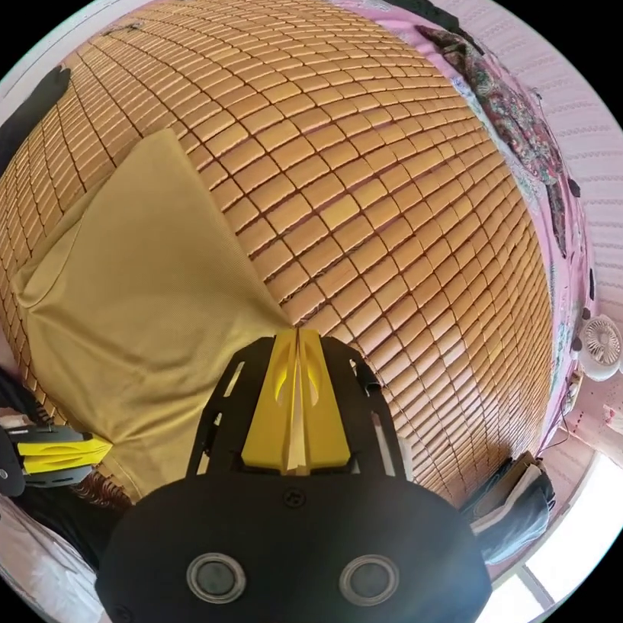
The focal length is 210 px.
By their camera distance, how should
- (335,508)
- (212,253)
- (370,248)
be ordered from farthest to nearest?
(370,248) > (212,253) > (335,508)

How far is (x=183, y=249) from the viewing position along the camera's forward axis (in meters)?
0.14

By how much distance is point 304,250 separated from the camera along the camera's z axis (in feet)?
0.54

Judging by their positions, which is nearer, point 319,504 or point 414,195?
point 319,504

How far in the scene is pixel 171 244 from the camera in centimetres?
13.4

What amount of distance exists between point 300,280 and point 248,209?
2.71 inches

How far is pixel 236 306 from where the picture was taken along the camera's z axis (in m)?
0.15

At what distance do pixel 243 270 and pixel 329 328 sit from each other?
0.266 feet

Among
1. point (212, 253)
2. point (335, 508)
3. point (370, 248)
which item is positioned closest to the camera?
point (335, 508)

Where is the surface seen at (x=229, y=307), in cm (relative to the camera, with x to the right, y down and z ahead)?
(-6.1, -0.3, 15.1)

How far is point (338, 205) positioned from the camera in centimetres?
16.5

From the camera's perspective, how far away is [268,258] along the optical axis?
15.8cm

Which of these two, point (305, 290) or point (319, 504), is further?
point (305, 290)

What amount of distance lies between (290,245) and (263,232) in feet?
0.08

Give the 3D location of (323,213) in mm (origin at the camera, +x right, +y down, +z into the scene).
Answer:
(11, -79, 163)

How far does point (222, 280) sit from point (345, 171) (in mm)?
136

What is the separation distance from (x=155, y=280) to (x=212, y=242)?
0.177ft

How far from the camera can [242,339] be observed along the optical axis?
0.507 feet

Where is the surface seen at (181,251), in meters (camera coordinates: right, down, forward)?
(-0.095, -0.046, 0.136)

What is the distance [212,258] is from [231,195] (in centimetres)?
5.2

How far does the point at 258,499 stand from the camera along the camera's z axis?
0.125ft

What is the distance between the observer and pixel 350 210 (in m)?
0.17

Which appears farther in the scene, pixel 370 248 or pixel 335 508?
pixel 370 248
